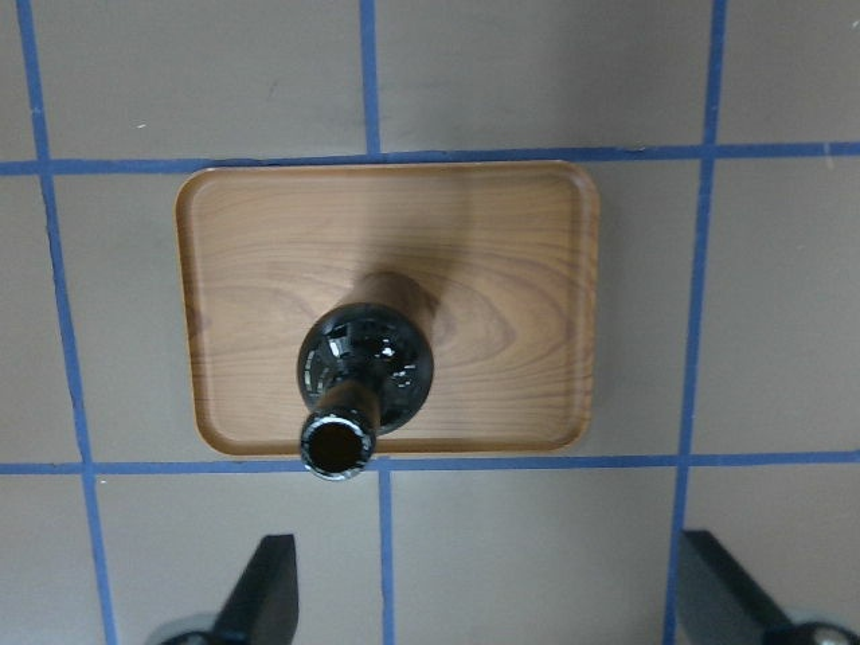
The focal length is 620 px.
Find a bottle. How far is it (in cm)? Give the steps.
Position in the image: (366, 356)
Opposite edges: (297, 376), (432, 376)
Span in pixels = 432 − 297 = 135 px
Real span ≈ 7.0 cm
Distance from the camera = focal length × real span / span in pixels = 620 × 7.0 / 135 = 32.1 cm
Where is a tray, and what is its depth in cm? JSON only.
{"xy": [497, 238], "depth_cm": 46.4}
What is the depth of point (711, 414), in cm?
49.6
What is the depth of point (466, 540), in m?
0.52
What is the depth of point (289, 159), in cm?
45.6
